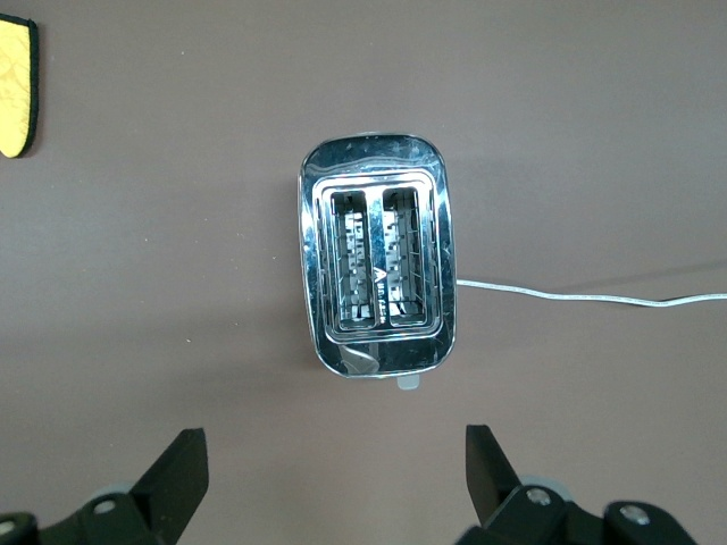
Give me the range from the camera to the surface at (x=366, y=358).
Around 448 millimetres
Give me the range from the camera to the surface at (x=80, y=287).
Around 616 millimetres
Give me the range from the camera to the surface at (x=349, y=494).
Around 643 millimetres
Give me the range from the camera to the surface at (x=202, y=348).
Around 624 millimetres
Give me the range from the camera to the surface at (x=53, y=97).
Around 594 millimetres
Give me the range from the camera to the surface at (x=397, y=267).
Around 501 millimetres
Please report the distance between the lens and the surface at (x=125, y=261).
Around 613 millimetres
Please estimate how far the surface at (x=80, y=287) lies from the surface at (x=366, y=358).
Around 443 millimetres
